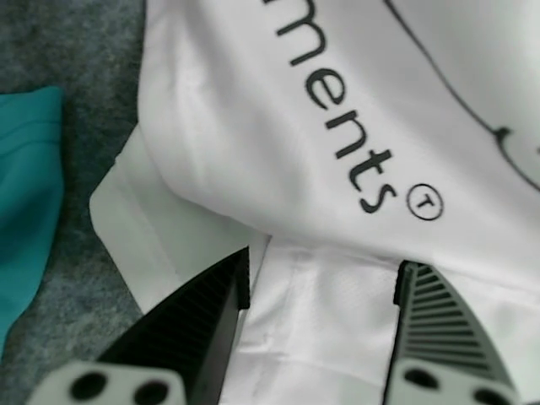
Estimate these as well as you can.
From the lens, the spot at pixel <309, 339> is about 13.3 cm away.
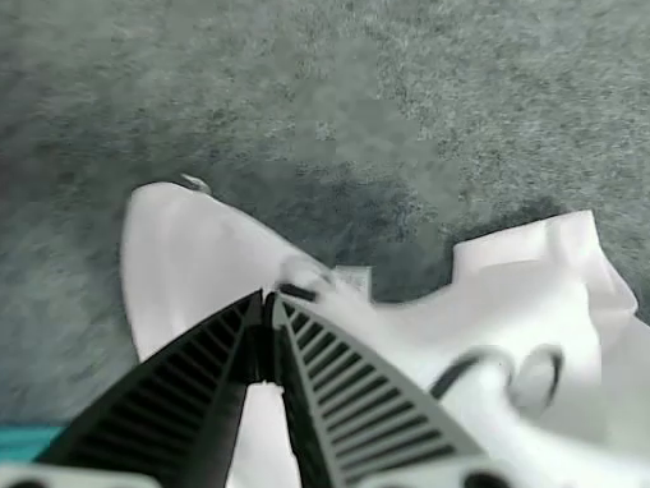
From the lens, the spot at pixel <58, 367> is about 21.9 cm away.
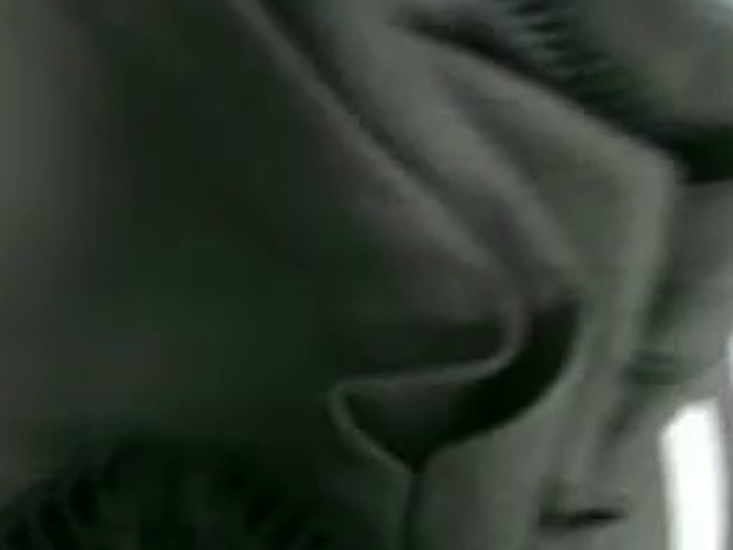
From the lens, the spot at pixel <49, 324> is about 13.1 cm away.
